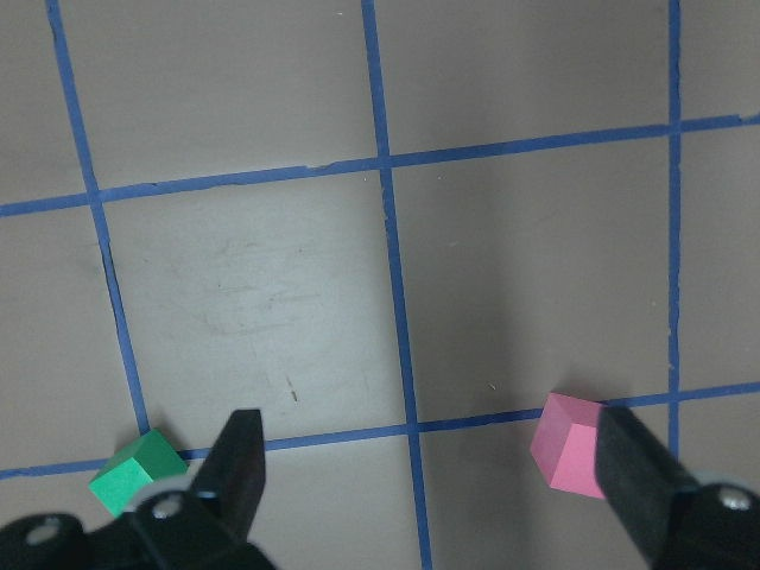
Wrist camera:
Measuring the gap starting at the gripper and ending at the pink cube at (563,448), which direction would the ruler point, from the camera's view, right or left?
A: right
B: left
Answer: A
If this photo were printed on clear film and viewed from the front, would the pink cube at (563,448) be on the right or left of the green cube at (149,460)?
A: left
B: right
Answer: B
